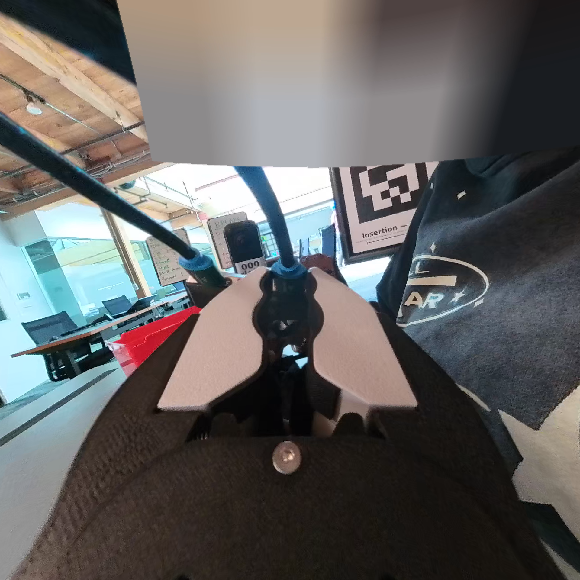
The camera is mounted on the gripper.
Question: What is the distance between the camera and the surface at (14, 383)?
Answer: approx. 3.66 meters

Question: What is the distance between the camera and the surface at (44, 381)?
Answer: approx. 4.05 meters

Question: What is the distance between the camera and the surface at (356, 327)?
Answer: approx. 0.09 meters

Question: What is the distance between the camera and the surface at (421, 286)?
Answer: approx. 0.20 meters

